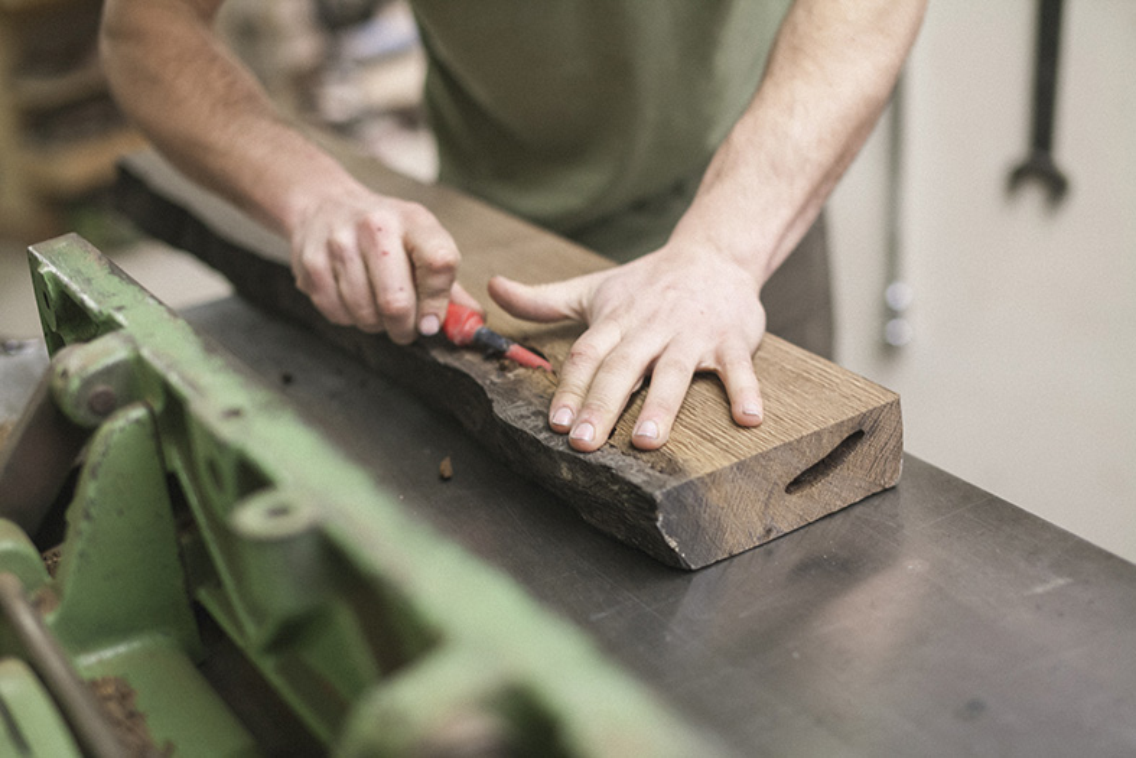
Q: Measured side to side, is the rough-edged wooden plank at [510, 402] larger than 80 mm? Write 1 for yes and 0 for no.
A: 1
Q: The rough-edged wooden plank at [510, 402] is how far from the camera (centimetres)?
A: Close to 132.5 cm.
